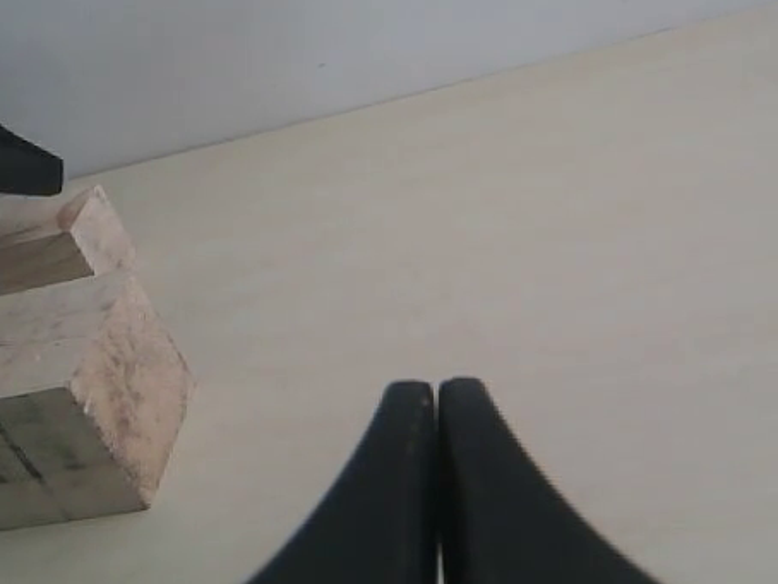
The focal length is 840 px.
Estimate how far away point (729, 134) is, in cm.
52.0
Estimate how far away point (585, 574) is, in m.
0.07
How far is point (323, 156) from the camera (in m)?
0.63
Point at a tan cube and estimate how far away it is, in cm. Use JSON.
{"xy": [53, 408], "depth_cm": 34.9}
